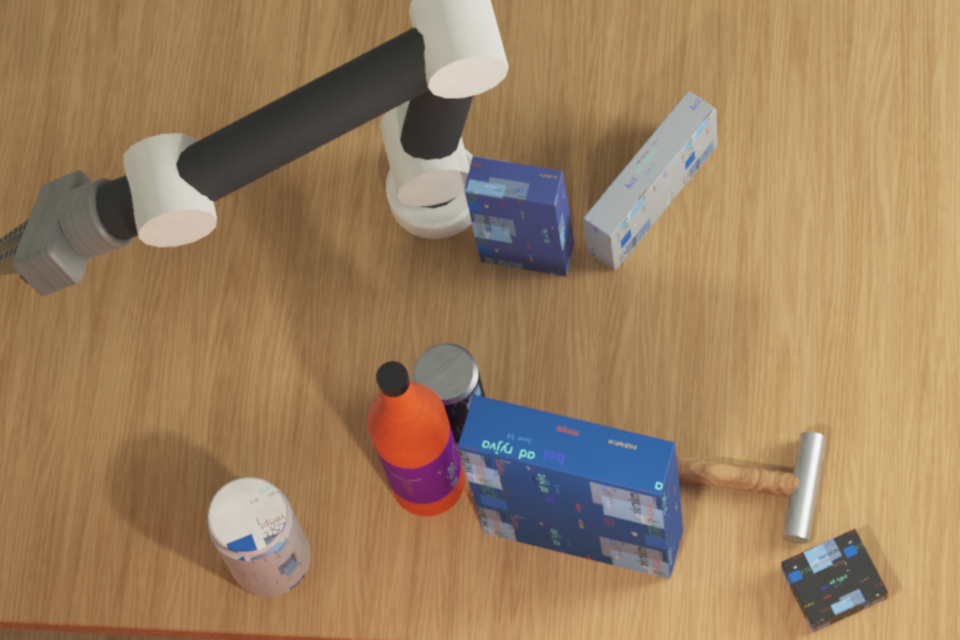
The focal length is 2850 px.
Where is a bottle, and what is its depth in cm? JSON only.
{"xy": [415, 443], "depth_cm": 271.4}
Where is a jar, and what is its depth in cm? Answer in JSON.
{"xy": [258, 536], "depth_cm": 274.9}
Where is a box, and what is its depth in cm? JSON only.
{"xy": [834, 580], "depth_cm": 280.1}
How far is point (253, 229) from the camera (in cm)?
303.6
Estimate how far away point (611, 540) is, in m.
2.779
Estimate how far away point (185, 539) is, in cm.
291.1
